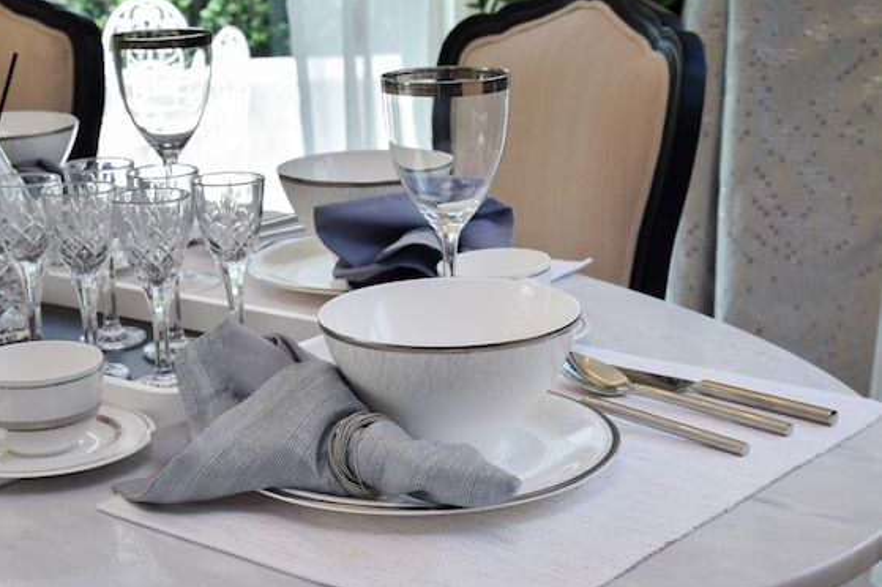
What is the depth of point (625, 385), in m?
0.957
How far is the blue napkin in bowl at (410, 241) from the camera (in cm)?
123.0
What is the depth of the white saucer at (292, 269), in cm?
131.2
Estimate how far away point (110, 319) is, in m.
1.186
